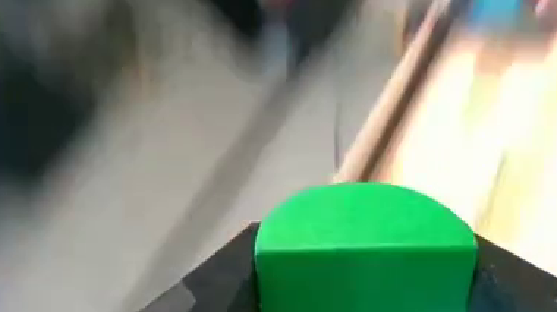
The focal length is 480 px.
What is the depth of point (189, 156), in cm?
216.2
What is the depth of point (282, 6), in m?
1.913
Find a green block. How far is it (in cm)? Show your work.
Pixel: (365, 251)
Opposite edges: (257, 273), (474, 268)
Span in the image = sqrt((474 - 257)^2 + (273 - 268)^2) = 217 px
Physical span ≈ 3.8 cm
Distance = focal length * physical span / span in the image = 480 * 3.8 / 217 = 8.4 cm
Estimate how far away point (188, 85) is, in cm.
251.2
